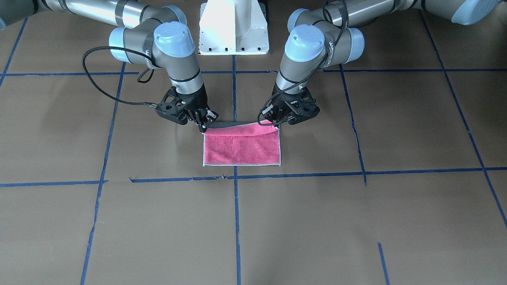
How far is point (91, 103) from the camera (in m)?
0.918
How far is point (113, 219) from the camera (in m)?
0.769
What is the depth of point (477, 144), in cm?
92.2
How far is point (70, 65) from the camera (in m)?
0.974
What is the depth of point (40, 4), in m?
0.723
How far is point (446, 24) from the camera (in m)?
1.122
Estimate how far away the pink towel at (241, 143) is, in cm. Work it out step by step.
Actual span ≈ 24.5 cm
Edges: (203, 143), (279, 143)
Span in the image = 279 - 203 = 76 px
Focal length ≈ 270 px
Depth = focal length * actual span / span in the image = 270 * 24.5 / 76 = 87.0 cm
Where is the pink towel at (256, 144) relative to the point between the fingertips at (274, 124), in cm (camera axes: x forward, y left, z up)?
2.5, 5.7, -6.3
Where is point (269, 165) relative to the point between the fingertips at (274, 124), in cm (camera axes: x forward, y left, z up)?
-0.2, 1.6, -12.9
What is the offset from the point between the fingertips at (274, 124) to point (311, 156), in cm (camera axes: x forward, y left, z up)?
2.2, -12.0, -10.3
